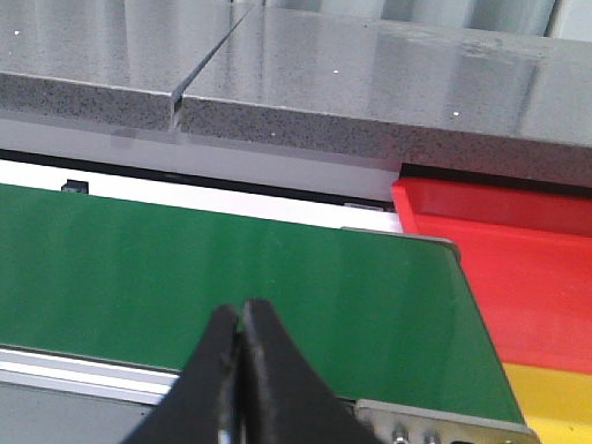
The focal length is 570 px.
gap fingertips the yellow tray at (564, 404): 30.3 centimeters
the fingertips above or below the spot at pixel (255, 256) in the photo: below
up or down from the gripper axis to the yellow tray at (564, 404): down
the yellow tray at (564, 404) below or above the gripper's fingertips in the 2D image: below
